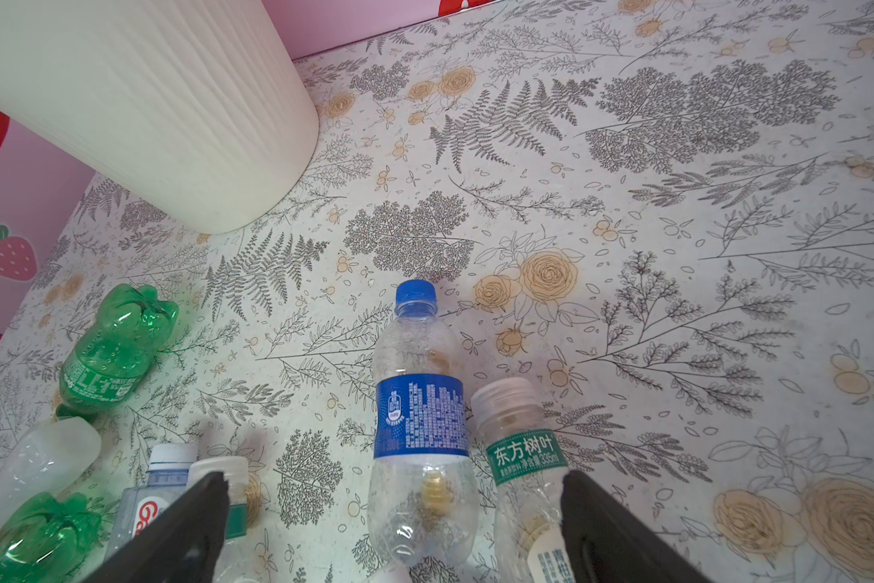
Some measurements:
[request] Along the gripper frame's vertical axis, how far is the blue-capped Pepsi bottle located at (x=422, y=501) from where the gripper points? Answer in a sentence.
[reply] The TCP, moving up or down in the end effector's frame to center on the blue-capped Pepsi bottle located at (x=422, y=501), needs to go 8.5 centimeters down.
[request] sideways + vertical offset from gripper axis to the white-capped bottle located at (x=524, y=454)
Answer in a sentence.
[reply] Aligning the claw with the white-capped bottle located at (x=524, y=454) in the gripper's own frame takes 7.0 centimeters to the right and 6.3 centimeters down.
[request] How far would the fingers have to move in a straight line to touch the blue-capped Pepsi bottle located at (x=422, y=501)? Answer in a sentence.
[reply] Right now, the blue-capped Pepsi bottle located at (x=422, y=501) is 10.3 centimeters from the gripper tips.
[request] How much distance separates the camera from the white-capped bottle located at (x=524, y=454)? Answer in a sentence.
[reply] The estimated depth of the white-capped bottle located at (x=524, y=454) from the camera is 18.0 centimeters.
